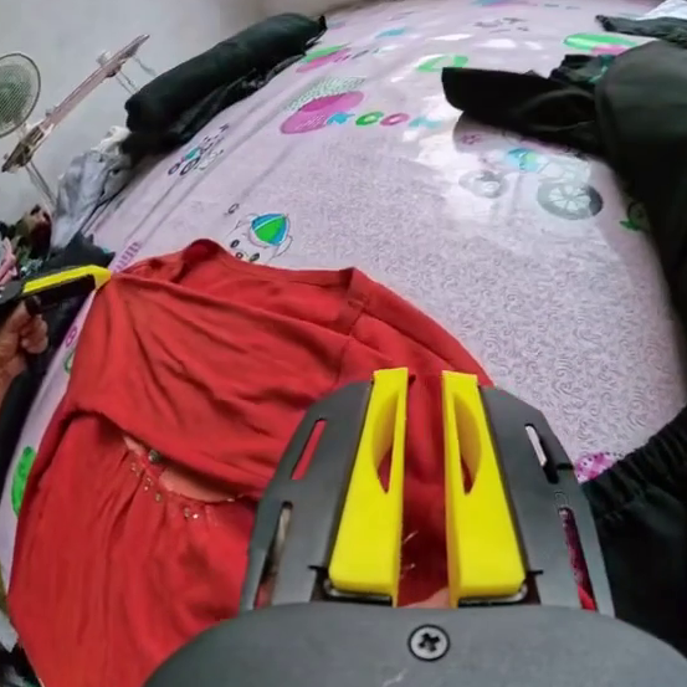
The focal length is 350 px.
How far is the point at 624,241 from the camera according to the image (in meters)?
0.222

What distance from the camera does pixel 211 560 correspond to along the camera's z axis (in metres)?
0.231

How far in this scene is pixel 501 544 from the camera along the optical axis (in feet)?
0.185

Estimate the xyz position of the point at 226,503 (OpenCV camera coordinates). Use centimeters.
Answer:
(-9.8, 12.3, 25.6)

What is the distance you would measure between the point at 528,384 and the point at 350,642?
0.209m

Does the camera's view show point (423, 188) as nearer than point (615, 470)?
No

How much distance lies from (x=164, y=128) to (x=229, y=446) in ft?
3.299

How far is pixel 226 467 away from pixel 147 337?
0.766 ft

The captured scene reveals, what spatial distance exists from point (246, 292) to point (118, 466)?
0.239m

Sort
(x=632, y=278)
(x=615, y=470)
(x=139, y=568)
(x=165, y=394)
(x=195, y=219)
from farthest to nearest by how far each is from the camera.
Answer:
(x=195, y=219) > (x=165, y=394) > (x=139, y=568) > (x=632, y=278) > (x=615, y=470)

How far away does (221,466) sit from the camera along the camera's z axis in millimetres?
260

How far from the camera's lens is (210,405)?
0.305 meters

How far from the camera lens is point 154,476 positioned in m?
0.302

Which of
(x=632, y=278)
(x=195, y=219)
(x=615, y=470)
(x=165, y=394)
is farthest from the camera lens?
(x=195, y=219)

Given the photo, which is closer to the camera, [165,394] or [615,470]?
[615,470]

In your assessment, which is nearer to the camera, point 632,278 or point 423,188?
point 632,278

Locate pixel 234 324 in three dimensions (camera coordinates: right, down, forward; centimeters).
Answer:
(-11.1, -2.0, 34.9)

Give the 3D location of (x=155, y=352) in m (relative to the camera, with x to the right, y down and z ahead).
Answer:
(-0.217, 0.006, 0.380)

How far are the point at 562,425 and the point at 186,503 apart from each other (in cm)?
29.9

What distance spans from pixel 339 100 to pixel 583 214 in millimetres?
525

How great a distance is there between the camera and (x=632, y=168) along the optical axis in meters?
0.203

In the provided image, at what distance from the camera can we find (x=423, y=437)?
0.200 metres

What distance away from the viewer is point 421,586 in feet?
0.551
